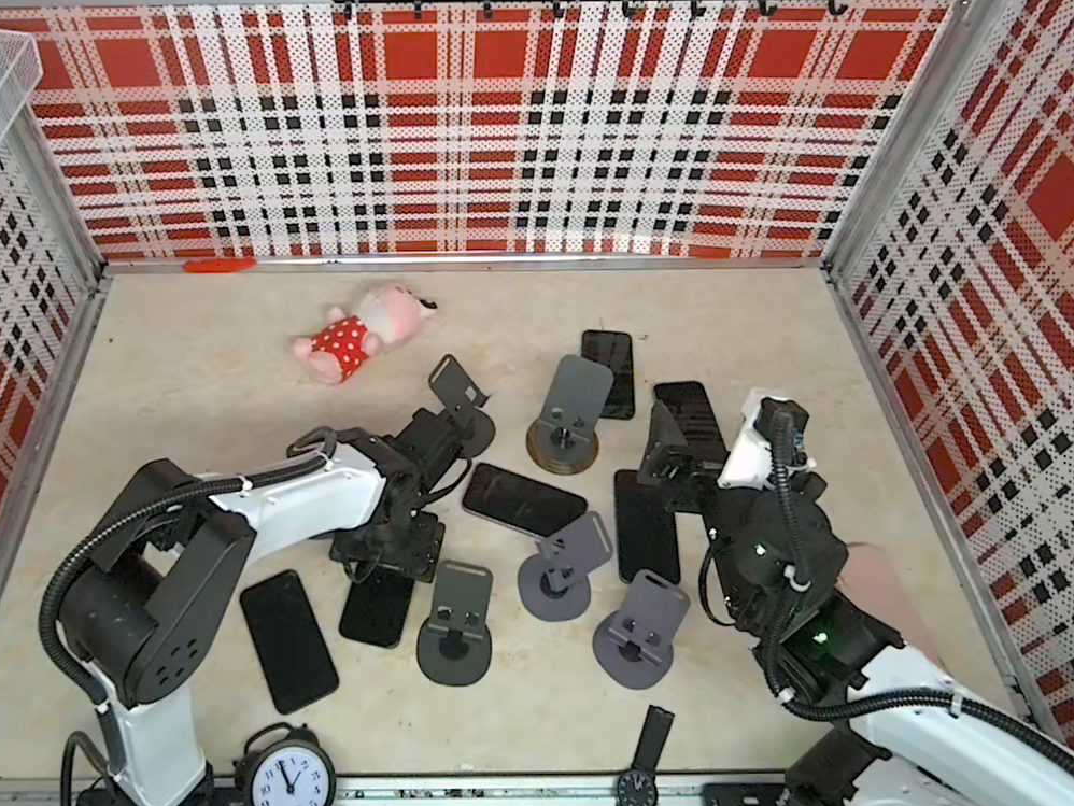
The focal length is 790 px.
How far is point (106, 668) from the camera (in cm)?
48.9
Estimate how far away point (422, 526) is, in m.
0.845
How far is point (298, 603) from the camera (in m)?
0.890
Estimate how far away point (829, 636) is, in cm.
60.0
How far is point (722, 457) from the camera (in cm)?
69.9
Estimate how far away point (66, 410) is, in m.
1.075
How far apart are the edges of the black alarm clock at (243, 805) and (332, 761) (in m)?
0.087
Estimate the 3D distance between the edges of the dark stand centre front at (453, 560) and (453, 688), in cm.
15.1
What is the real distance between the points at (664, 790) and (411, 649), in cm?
28.8
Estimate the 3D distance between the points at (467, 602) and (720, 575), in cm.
26.2
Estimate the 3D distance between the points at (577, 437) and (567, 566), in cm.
17.2
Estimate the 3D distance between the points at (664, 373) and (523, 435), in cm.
22.6
